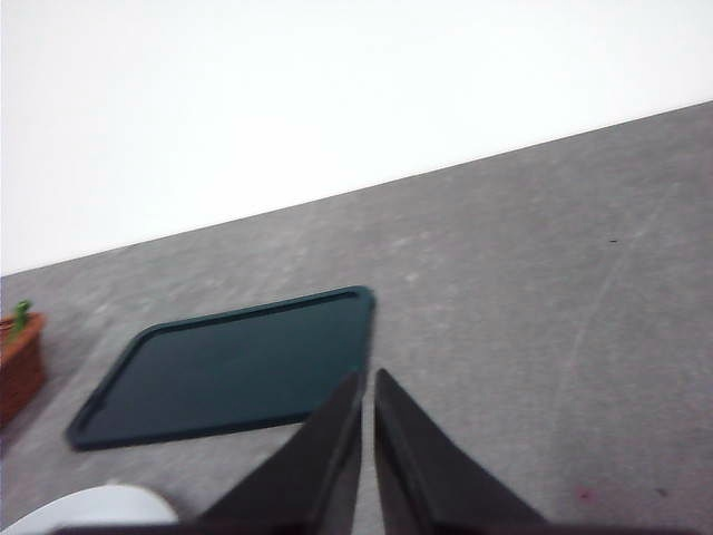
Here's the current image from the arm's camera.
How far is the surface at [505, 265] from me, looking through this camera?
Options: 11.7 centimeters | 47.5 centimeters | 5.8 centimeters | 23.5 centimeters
47.5 centimeters
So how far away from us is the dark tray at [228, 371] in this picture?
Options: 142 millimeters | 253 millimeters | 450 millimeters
450 millimeters
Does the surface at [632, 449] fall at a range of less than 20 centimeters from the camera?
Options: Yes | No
No
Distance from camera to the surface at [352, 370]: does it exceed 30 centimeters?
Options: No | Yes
Yes
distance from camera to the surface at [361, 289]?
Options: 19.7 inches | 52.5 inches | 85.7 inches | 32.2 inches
19.7 inches
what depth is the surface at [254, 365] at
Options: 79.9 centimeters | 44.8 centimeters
44.8 centimeters
